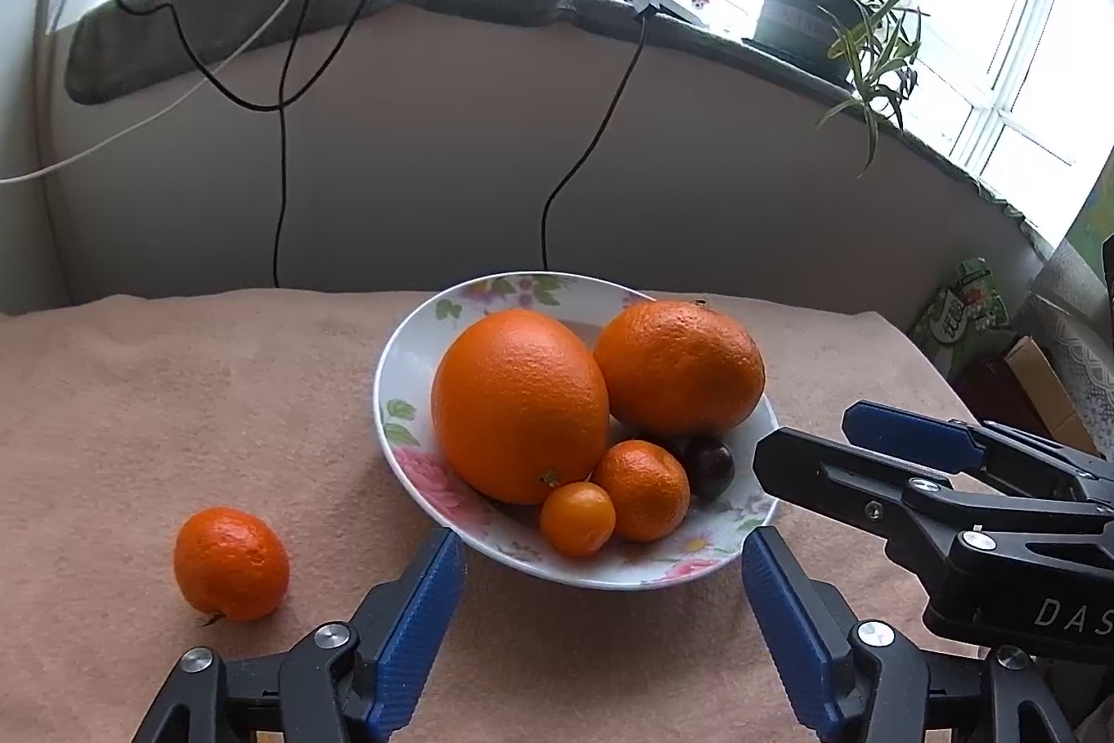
Suppose I rotate this shot 90° clockwise to make it portrait. Will the loose mandarin seen at (231,564) sit lower or higher in the frame than the potted plant?
(A) higher (B) lower
A
If a depth map placed the loose mandarin seen at (231,564) at the distance where the potted plant really is, would the mapped distance for the loose mandarin seen at (231,564) be too high or too low?
(A) too low (B) too high
B
Would the potted plant have to shift left in the image to move horizontally toward the small kumquat-like fruit seen at (577,519)?
(A) yes (B) no
A
To tow the dark plum over to the loose mandarin seen at (231,564), which way should the robot drag it, left or right?
(A) right (B) left
B
